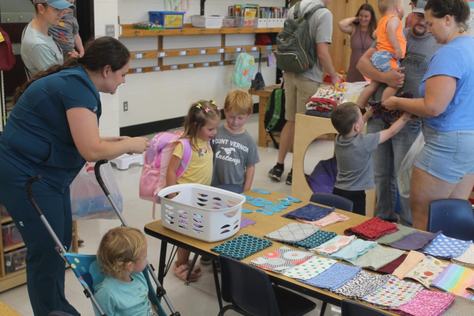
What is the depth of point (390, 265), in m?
2.199
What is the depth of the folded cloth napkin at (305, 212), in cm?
279.3
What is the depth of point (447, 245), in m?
2.365
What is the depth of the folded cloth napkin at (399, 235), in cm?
248.6
